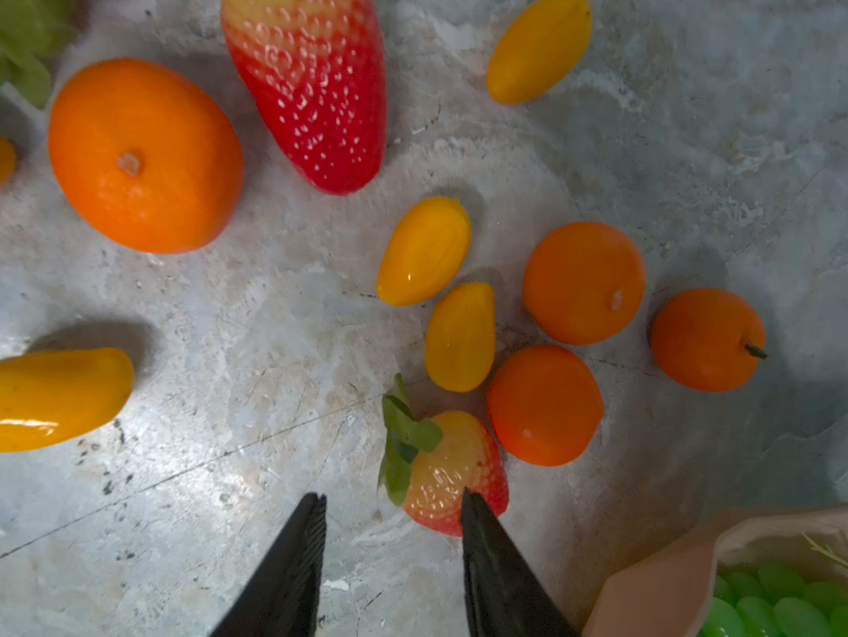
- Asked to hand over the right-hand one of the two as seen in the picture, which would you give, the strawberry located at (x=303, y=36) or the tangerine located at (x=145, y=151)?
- The strawberry.
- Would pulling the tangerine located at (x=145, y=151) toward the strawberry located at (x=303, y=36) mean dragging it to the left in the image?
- No.
